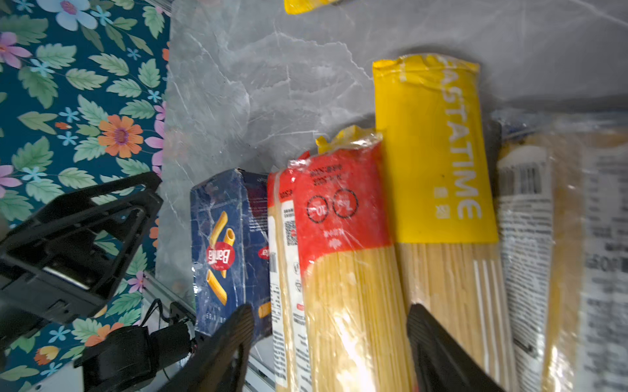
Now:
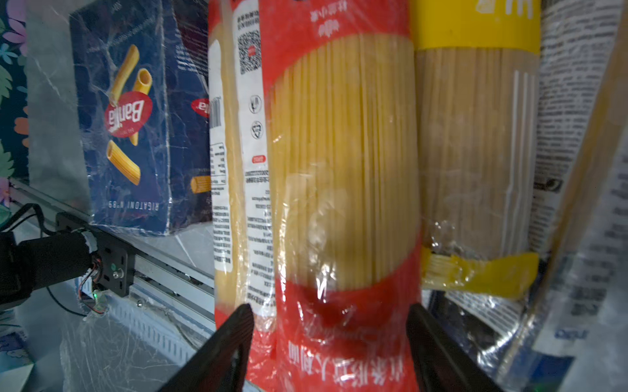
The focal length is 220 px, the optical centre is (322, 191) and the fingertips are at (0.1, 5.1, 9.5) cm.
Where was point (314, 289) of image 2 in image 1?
out of view
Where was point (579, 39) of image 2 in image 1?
[525, 231]
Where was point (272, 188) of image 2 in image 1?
[309, 340]
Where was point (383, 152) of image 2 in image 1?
[377, 331]
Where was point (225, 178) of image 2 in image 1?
[280, 311]
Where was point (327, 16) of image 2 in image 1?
[333, 236]
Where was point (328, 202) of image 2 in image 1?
[345, 359]
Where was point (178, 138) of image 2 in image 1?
[250, 280]
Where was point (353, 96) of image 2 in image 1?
[353, 290]
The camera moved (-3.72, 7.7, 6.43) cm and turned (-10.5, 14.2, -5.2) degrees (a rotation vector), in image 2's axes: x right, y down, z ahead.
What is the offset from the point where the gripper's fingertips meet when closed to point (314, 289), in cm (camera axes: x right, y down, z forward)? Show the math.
Match in image 1: out of view, so can't triangulate
Depth: about 10.8 cm
Right of the camera: about -0.4 cm
Down from the camera: about 4.5 cm
Offset = (right, down, depth) - fingertips = (-0.4, 4.5, 10.8) - (0.1, 5.1, 9.5) = (-0.5, -0.6, 1.3) cm
Between the fingers? maybe
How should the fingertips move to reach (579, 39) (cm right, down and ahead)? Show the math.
Match in image 1: (525, 231)
Lens distortion: small
Corrected for the turn = (525, 231) rotated by (10.5, -14.2, 5.2) degrees = (437, 200)
Parallax in y = 200 - 39 = 161 px
Pixels from centre = 200 - 191 = 9 px
Depth = (focal length * move down - pixels from centre * move ahead) / parallax = (220 * 7.7 - 9 * 6.43) / 161 = (1694 - 57.87) / 161 = 1636.13 / 161 = 10.2 cm
Right of the camera: about 12.0 cm
Down from the camera: about -6.6 cm
Offset = (right, down, depth) - fingertips = (12.0, -6.6, 10.2) - (0.1, 5.1, 9.5) = (11.9, -11.7, 0.7) cm
Between the fingers? no
